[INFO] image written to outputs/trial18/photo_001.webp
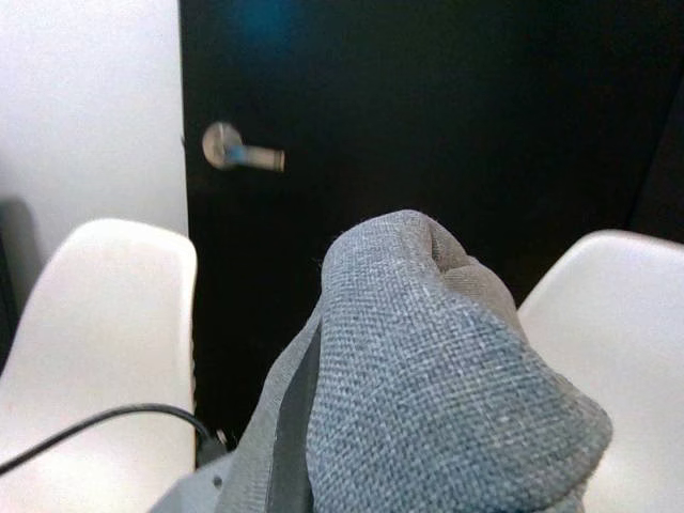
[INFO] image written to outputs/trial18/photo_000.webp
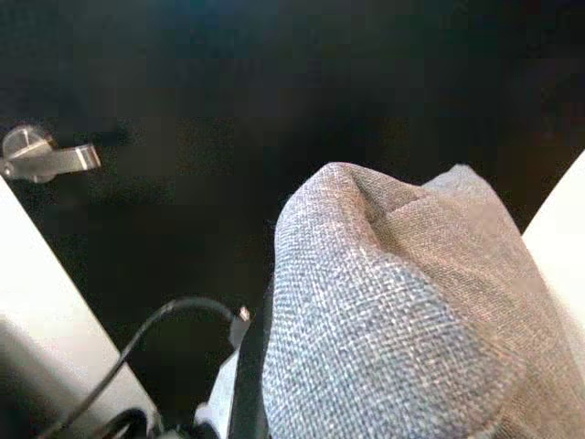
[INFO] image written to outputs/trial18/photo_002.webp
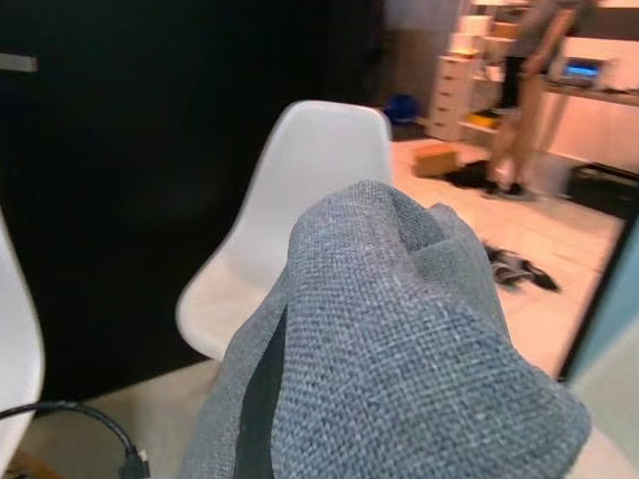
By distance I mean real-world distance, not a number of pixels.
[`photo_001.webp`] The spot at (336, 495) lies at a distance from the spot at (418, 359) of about 2 cm.
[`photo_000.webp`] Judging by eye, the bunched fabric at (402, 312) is 6 cm from the camera.
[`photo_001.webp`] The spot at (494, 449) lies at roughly 6 cm from the camera.
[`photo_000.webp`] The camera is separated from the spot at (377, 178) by 10 cm.
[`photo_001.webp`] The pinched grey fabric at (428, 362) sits 6 cm from the camera.
